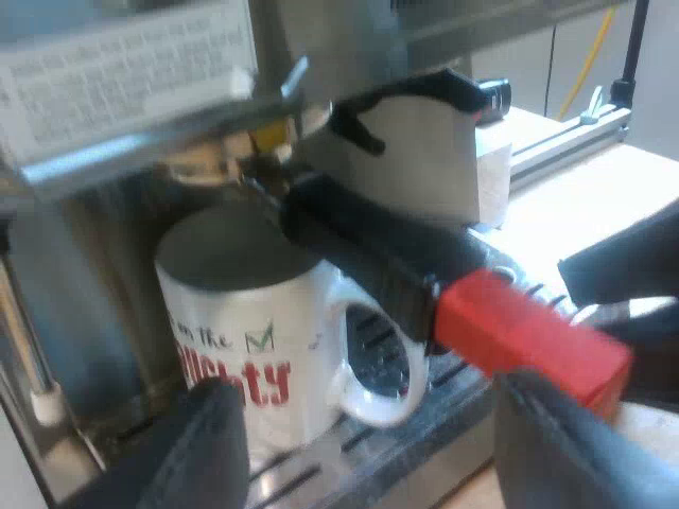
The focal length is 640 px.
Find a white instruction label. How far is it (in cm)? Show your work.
Position in the image: (74, 90)
Opposite edges: (111, 24), (138, 128)
Size in the image = √((138 - 111)² + (128 - 24)²) = 107 px
True size ≈ 2.5 cm
Distance = focal length · true size / size in the image = 640 · 2.5 / 107 = 15.0 cm
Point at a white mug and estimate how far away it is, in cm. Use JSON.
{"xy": [258, 308], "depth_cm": 24.8}
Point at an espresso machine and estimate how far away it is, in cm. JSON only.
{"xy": [150, 111], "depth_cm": 16.7}
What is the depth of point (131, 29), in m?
0.15
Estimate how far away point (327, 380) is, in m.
0.29
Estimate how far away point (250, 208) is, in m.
0.29
